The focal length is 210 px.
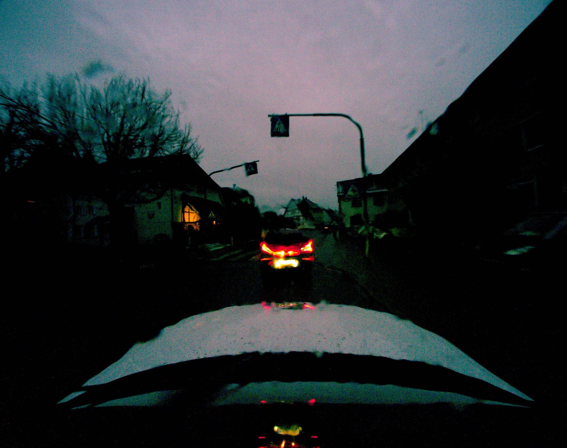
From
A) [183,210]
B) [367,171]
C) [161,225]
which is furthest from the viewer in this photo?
[183,210]

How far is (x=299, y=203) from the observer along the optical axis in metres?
76.6

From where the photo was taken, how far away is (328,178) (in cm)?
906

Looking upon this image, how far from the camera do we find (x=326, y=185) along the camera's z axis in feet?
30.0

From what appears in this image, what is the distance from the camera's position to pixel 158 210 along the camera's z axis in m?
21.0

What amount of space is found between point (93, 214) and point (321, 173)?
25576 mm

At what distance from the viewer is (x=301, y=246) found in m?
6.44

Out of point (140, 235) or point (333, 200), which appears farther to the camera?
point (140, 235)

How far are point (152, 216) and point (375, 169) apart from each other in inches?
834

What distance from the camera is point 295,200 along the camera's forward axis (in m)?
75.9

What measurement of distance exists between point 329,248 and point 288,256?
7188 millimetres

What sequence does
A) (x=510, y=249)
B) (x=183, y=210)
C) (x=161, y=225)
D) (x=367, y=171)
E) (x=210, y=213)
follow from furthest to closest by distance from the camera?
(x=183, y=210) → (x=161, y=225) → (x=210, y=213) → (x=367, y=171) → (x=510, y=249)

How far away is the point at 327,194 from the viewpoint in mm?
9148

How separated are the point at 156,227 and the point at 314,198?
1864 centimetres

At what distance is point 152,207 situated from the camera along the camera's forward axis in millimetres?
21255

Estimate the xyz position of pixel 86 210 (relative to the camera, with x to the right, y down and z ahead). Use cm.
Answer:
(-2146, -130, 2260)

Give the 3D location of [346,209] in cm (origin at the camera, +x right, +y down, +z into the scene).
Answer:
(933, -215, 3362)

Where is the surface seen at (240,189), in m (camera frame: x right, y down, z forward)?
(-12.43, -8.56, 55.60)

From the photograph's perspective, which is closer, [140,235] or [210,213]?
[210,213]

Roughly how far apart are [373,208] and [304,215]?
40.7 metres

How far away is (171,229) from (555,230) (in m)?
23.4

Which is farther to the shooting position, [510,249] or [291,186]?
[291,186]

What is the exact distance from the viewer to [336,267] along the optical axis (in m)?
7.54
